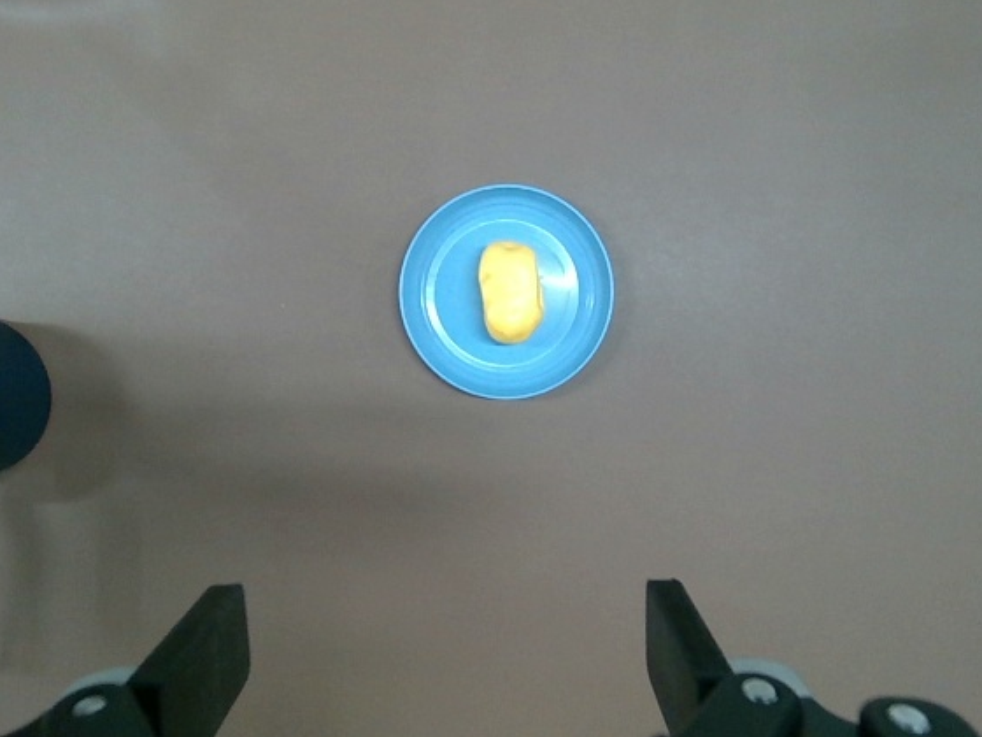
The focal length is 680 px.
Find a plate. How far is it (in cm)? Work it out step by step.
Position in the image: (439, 286)
Edge pixels: (506, 185), (506, 399)
Size in the image = 399 - 185 = 214 px
Real size ≈ 19.8 cm
Distance from the camera = focal length × real size / size in the image = 680 × 19.8 / 214 = 62.9 cm
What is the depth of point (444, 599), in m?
0.660
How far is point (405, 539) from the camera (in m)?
0.660
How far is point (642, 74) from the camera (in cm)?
63.1
